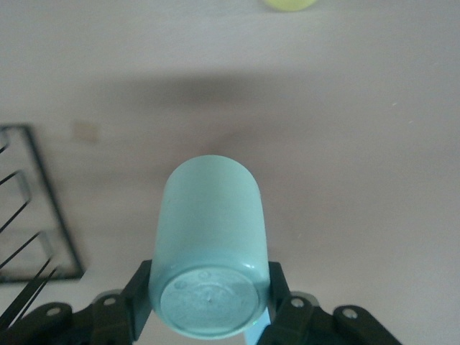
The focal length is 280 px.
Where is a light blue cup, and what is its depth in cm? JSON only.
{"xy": [210, 277], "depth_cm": 11.7}
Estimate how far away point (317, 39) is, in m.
0.283
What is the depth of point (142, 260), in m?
0.401
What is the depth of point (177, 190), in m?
0.163
